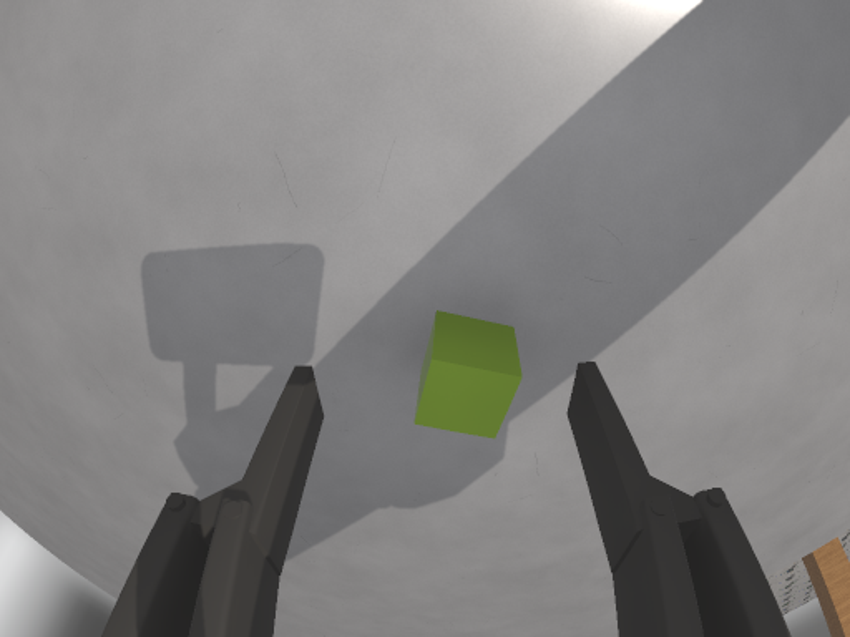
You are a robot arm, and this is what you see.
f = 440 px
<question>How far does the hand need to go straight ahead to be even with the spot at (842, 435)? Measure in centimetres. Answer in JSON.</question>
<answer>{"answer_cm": 1.3}</answer>
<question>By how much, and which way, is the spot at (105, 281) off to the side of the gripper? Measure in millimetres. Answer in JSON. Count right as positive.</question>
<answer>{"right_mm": -140}</answer>
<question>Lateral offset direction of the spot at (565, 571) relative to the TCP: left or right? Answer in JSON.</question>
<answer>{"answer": "right"}</answer>
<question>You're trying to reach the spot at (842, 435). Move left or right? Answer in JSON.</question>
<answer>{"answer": "right"}</answer>
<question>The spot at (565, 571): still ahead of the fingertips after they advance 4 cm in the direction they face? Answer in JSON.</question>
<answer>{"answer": false}</answer>
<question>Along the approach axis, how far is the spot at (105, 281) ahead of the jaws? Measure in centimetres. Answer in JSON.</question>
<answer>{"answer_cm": 3.1}</answer>
